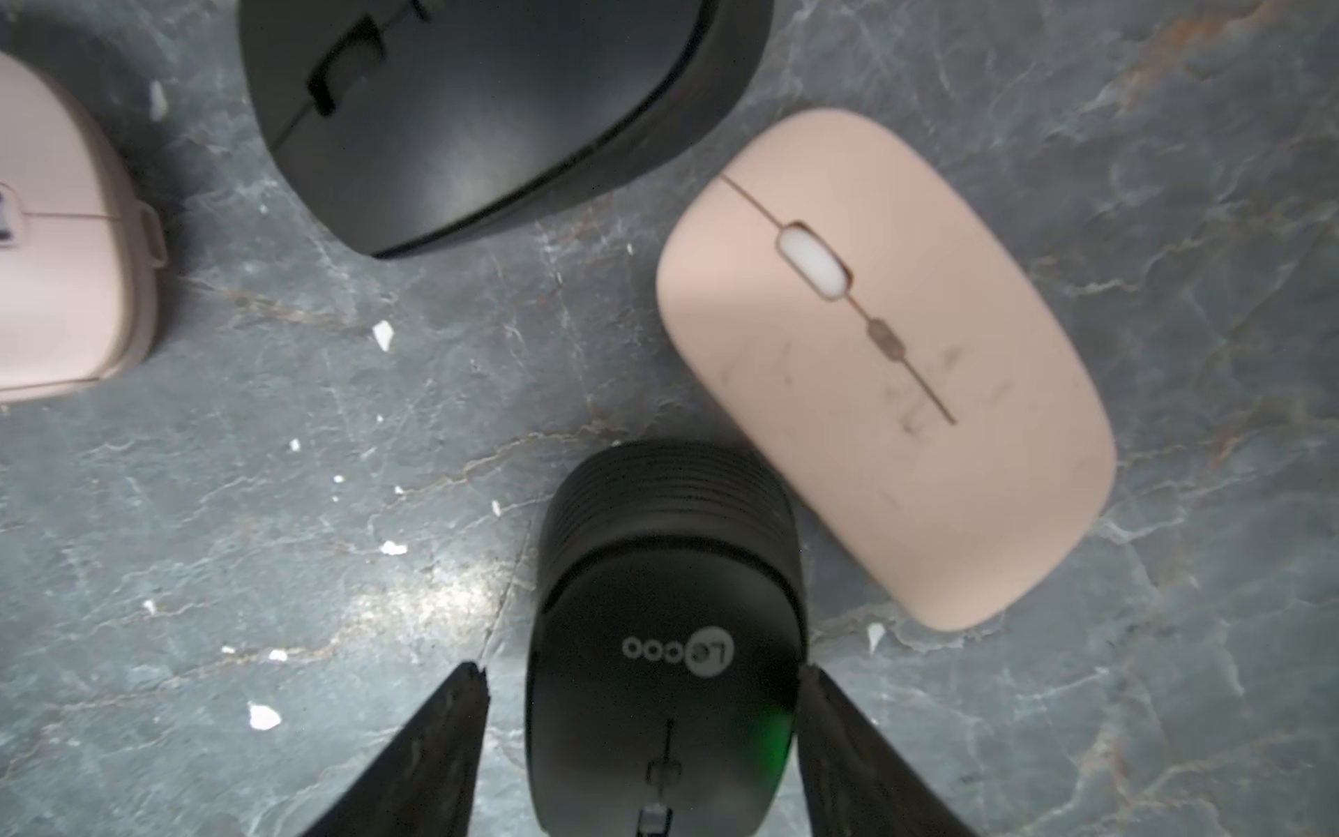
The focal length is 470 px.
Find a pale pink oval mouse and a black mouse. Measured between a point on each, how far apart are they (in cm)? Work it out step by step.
Pale pink oval mouse: at (862, 326), depth: about 8.5 cm
Black mouse: at (448, 117), depth: about 7.7 cm
Difference in the image plane: about 7.8 cm
Depth difference = 8.5 - 7.7 = 0.8 cm
Total distance = sqrt(difference in the image plane^2 + depth difference^2) = sqrt(7.8^2 + 0.8^2) = 7.8 cm
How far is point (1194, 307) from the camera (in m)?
0.110
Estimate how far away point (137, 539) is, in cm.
11.2
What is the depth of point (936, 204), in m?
0.086
